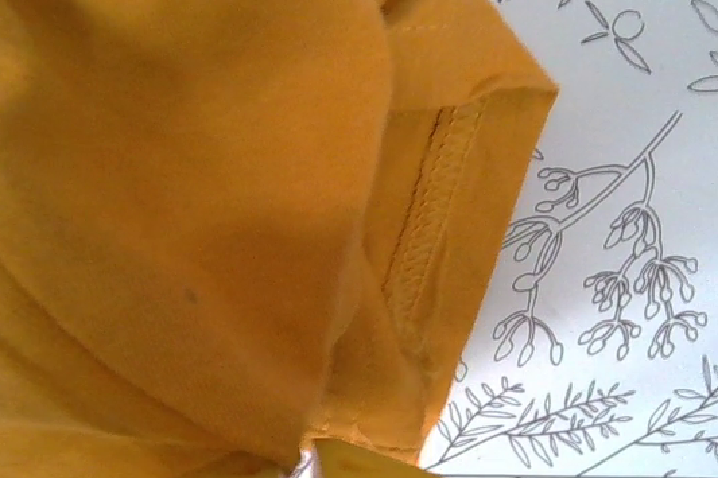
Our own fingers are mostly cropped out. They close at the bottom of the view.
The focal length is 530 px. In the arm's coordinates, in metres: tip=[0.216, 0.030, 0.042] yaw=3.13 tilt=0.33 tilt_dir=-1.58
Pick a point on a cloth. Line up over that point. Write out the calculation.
Cloth: at (189, 189)
Going straight down, the gripper lands at: (298, 407)
Error right in the picture ≈ -0.022 m
Error up in the picture ≈ 0.050 m
Picture right, in the arm's axes = (cos(yaw), sin(yaw)) = (cos(3.13), sin(3.13)) = (-1.000, 0.012)
Picture up, in the arm's axes = (-sin(yaw), cos(yaw)) = (-0.012, -1.000)
Move = error right * picture right + error up * picture up = -0.022 * (-1.000, 0.012) + 0.050 * (-0.012, -1.000) = (0.021, -0.050) m
Target = tip + move = (0.216, 0.030) + (0.021, -0.050) = (0.237, -0.020) m
Distance to move = sqrt(0.021^2 + (-0.050)^2) = 0.054 m
Lined up before moving (within 0.02 m)? 0.054 >= 0.02, so no
